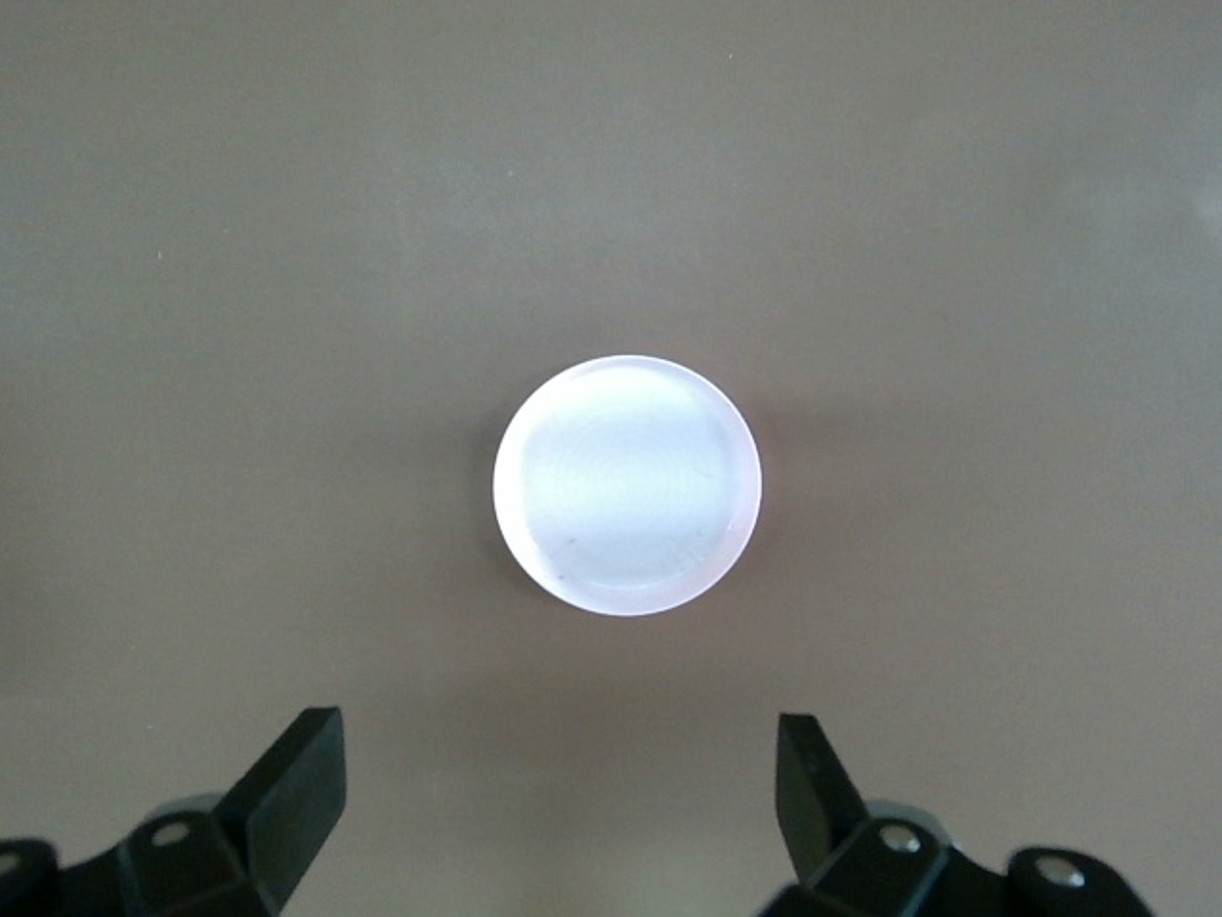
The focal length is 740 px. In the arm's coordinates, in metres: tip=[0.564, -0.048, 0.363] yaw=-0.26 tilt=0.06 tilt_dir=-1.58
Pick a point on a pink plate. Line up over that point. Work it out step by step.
Pink plate: pixel (627, 484)
Spot straight below the gripper: (587, 457)
Gap right in the image ≈ 0.027 m
Gap up in the image ≈ -0.021 m
Image right, in the arm's axes = (cos(yaw), sin(yaw)) = (cos(-0.26), sin(-0.26)) = (0.966, -0.257)
Image up, in the arm's axes = (-sin(yaw), cos(yaw)) = (0.257, 0.966)
Move = gap right · image right + gap up · image up = 0.027 · (0.966, -0.257) + (-0.021) · (0.257, 0.966) = (0.021, -0.027) m
New position = tip + move = (0.564, -0.048) + (0.021, -0.027) = (0.585, -0.075) m
Distance to move = √(0.021² + (-0.027)²) = 0.034 m
Lined up before the move (within 0.02 m)? 0.034 ≥ 0.02, so no
